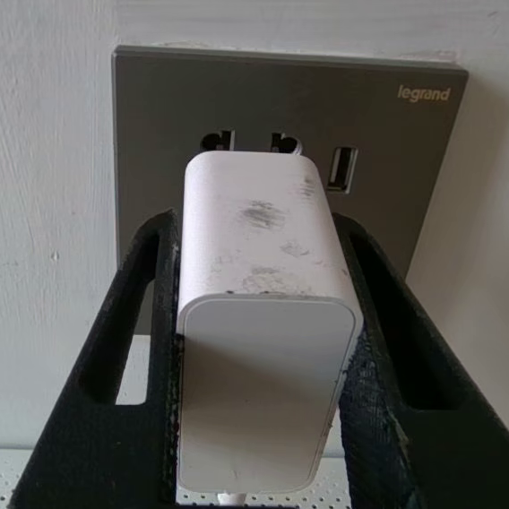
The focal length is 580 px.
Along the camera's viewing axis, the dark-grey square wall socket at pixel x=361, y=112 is 0.139 m out.
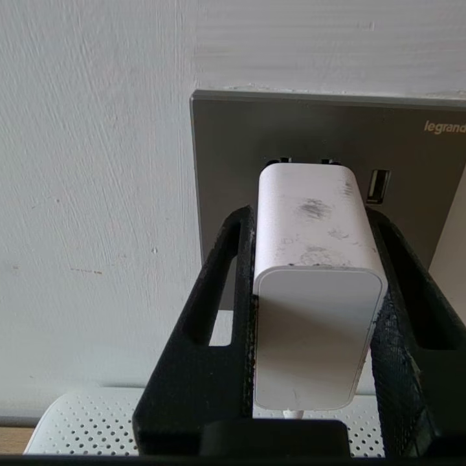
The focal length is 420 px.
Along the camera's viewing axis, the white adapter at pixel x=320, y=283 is 0.090 m out.
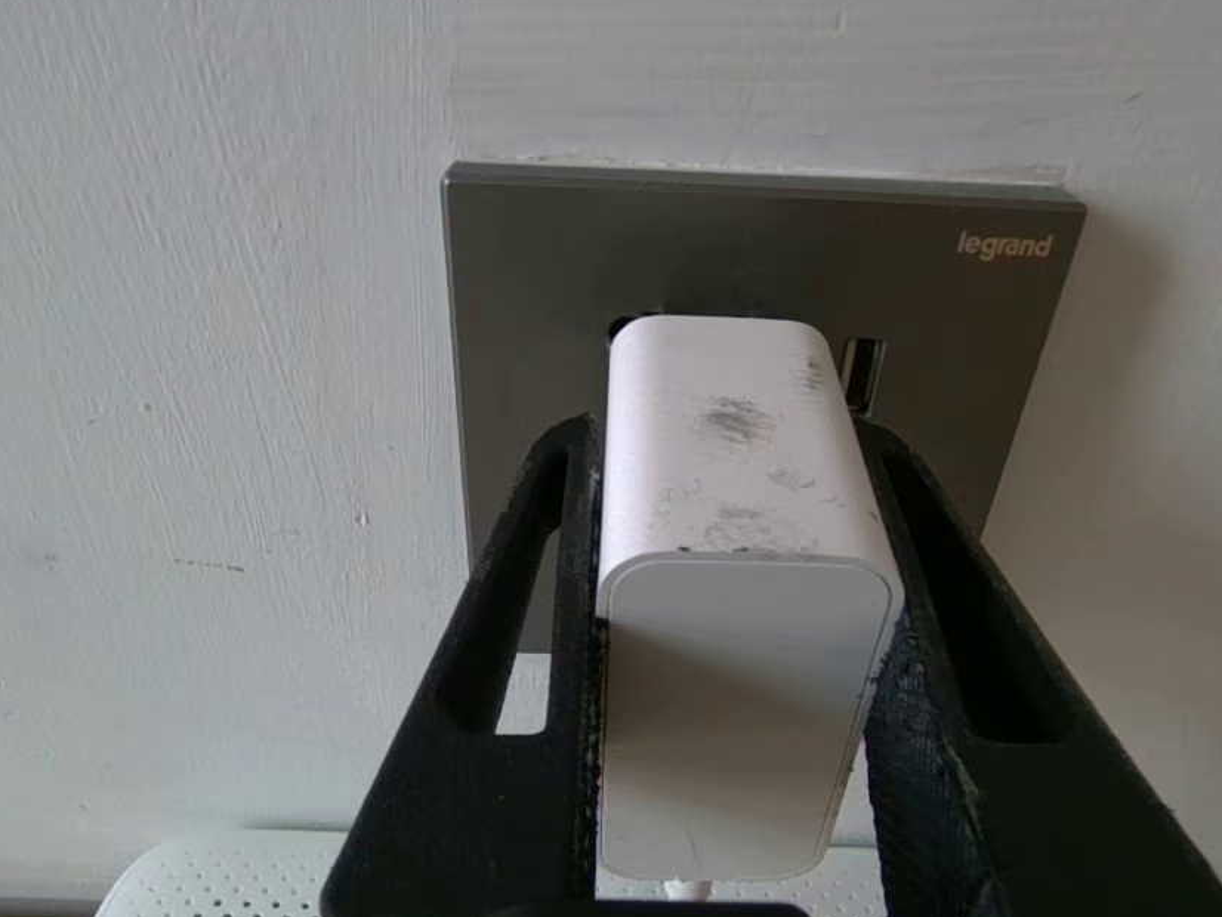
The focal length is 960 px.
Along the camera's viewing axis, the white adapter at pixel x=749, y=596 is 0.092 m out.
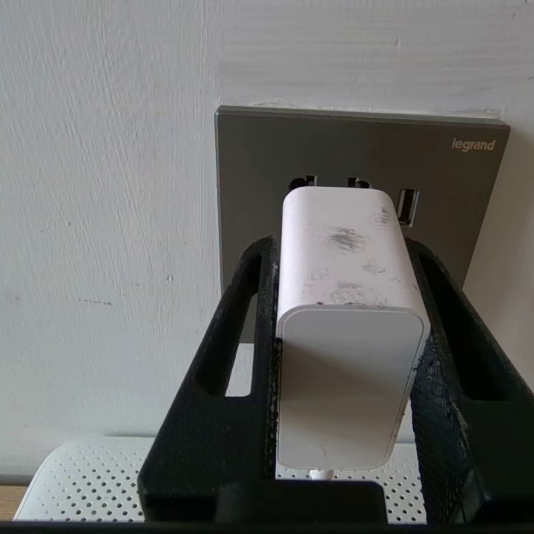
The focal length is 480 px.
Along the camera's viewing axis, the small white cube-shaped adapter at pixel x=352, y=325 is 0.095 m out.
